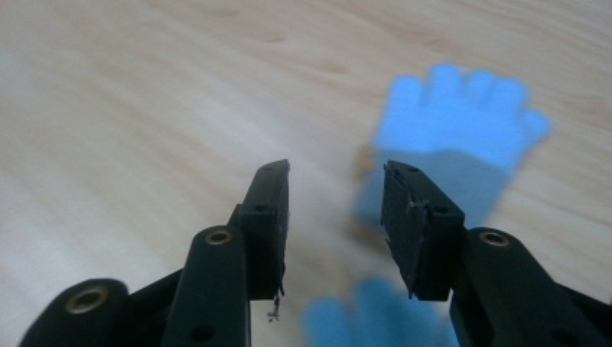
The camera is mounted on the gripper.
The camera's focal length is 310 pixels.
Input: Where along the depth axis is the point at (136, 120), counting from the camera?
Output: 18.2 cm
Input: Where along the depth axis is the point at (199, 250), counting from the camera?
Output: 6.8 cm
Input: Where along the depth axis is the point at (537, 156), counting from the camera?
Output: 17.5 cm
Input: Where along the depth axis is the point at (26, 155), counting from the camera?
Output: 17.1 cm
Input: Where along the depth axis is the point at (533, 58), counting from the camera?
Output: 21.0 cm
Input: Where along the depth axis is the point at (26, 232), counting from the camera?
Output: 15.3 cm
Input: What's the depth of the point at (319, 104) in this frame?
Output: 19.0 cm
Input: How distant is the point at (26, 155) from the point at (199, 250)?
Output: 16.9 cm
